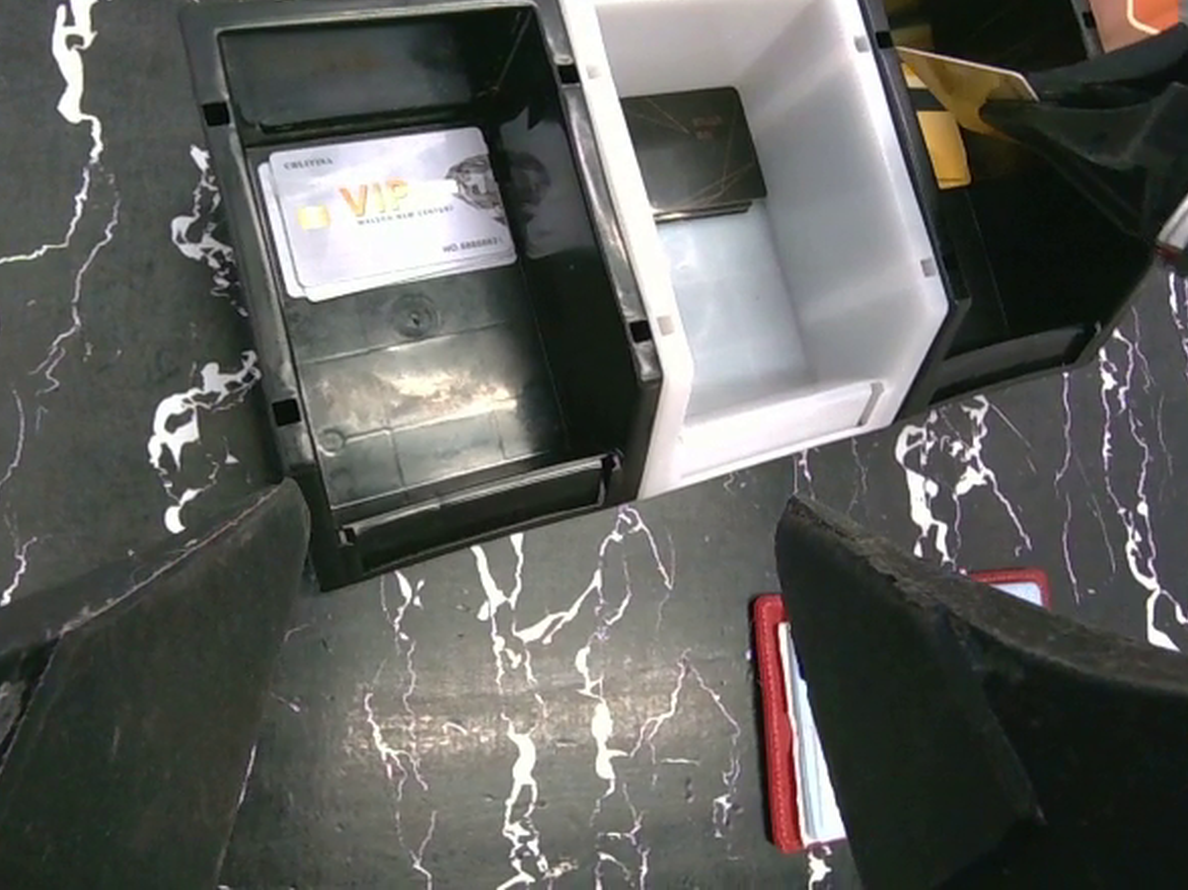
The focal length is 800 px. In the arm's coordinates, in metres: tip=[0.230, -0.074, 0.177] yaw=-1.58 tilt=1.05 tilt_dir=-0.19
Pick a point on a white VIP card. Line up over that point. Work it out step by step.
White VIP card: at (400, 207)
Spot straight below the gripper: (432, 517)
Error right in the picture ≈ -0.011 m
Error up in the picture ≈ 0.121 m
Picture right, in the arm's axes = (cos(yaw), sin(yaw)) = (cos(-1.58), sin(-1.58)) = (-0.009, -1.000)
Picture up, in the arm's axes = (-sin(yaw), cos(yaw)) = (1.000, -0.009)
Move = error right × picture right + error up × picture up = -0.011 × (-0.009, -1.000) + 0.121 × (1.000, -0.009) = (0.121, 0.010) m
New position = tip + move = (0.230, -0.074) + (0.121, 0.010) = (0.351, -0.064) m
Length of the move = √(0.121² + 0.010²) = 0.121 m
Lined up already (within 0.02 m)? 0.121 ≥ 0.02, so no
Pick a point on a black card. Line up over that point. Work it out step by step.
Black card: at (700, 146)
Spot straight below the gripper: (432, 517)
Error right in the picture ≈ 0.118 m
Error up in the picture ≈ 0.165 m
Picture right, in the arm's axes = (cos(yaw), sin(yaw)) = (cos(-1.58), sin(-1.58)) = (-0.009, -1.000)
Picture up, in the arm's axes = (-sin(yaw), cos(yaw)) = (1.000, -0.009)
Move = error right × picture right + error up × picture up = 0.118 × (-0.009, -1.000) + 0.165 × (1.000, -0.009) = (0.164, -0.119) m
New position = tip + move = (0.230, -0.074) + (0.164, -0.119) = (0.394, -0.193) m
Length of the move = √(0.164² + (-0.119)²) = 0.203 m
Lined up already (within 0.02 m)? 0.203 ≥ 0.02, so no
